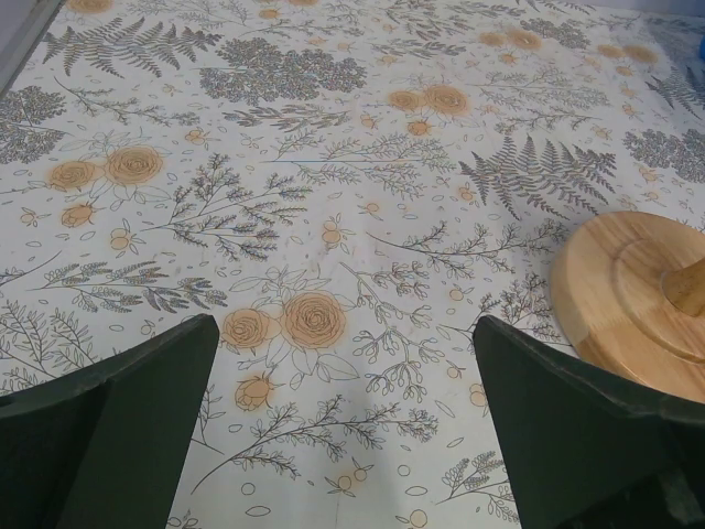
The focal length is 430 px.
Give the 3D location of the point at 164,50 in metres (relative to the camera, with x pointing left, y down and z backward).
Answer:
(0.177, -0.205, -0.394)

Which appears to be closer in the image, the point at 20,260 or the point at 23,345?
the point at 23,345

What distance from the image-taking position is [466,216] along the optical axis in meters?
0.325

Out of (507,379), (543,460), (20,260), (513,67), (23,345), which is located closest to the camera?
(543,460)

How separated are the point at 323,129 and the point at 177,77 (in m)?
0.140

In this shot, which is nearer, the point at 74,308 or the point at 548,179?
the point at 74,308

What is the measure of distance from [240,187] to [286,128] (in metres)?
0.076

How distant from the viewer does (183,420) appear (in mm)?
121

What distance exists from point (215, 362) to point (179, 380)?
0.127 m

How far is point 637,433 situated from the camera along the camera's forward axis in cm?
6.7

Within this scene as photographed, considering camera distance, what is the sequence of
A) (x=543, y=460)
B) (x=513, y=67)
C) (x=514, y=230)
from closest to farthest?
1. (x=543, y=460)
2. (x=514, y=230)
3. (x=513, y=67)

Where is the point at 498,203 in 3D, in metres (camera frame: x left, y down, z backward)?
(-0.113, -0.053, -0.337)

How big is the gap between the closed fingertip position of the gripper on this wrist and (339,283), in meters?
0.130

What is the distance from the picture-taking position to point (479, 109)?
403mm

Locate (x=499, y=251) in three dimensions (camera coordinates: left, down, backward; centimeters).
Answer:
(-10.5, -1.4, -31.0)

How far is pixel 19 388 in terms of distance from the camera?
0.220 metres

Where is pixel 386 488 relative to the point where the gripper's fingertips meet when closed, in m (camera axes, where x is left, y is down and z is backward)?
(-0.019, 0.092, -0.066)

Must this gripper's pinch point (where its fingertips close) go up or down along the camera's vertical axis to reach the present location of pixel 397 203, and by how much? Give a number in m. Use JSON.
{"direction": "up", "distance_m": 0.069}

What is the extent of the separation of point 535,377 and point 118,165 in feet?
1.040

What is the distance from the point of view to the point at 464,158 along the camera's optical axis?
0.362 metres

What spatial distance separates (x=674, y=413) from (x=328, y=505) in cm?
17.9

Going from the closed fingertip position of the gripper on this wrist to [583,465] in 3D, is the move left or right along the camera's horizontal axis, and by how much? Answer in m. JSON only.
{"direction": "right", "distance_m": 0.048}

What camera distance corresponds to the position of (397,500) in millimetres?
213

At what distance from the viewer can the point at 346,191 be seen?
324mm

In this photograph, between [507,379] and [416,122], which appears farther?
[416,122]

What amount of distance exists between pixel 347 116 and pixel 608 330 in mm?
262

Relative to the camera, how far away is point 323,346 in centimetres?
25.3
